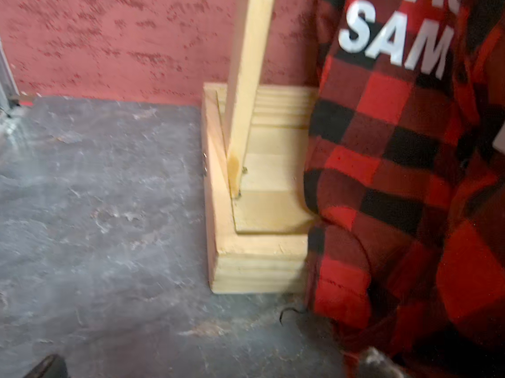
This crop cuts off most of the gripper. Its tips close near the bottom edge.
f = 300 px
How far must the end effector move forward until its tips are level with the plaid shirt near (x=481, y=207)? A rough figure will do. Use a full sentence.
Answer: Moving straight along its axis, the tool tip reaches the level of the plaid shirt after 7 cm.
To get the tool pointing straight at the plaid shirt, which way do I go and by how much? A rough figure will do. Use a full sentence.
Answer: Aiming the tool tip at the plaid shirt without moving forward requires 13 cm to the right and 2 cm up.
